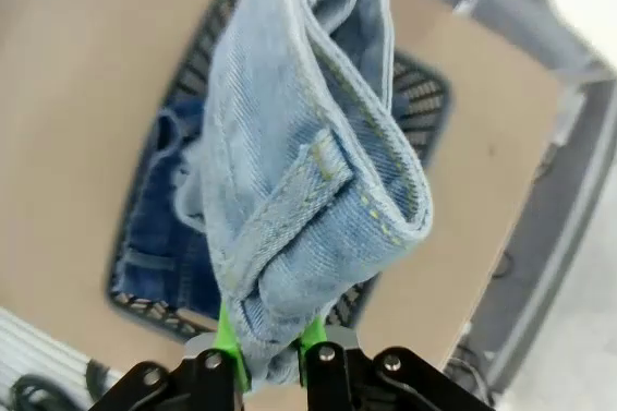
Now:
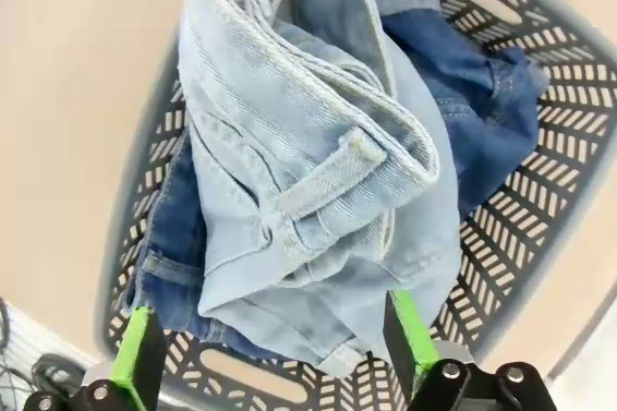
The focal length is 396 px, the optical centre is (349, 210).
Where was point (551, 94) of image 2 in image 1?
[410, 110]
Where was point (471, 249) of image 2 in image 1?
hidden
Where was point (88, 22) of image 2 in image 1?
[88, 73]
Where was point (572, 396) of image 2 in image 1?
[522, 404]
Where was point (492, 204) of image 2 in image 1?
hidden
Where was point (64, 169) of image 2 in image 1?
[65, 186]
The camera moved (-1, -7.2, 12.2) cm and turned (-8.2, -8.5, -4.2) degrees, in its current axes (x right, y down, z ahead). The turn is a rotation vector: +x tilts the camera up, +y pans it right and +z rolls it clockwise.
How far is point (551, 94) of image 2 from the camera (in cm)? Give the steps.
In image 1: (410, 110)
Lens distortion: too large to triangulate
Depth ≈ 24.2 cm
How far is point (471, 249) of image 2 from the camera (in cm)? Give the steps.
In image 1: hidden, so can't triangulate
Depth ≈ 27.4 cm
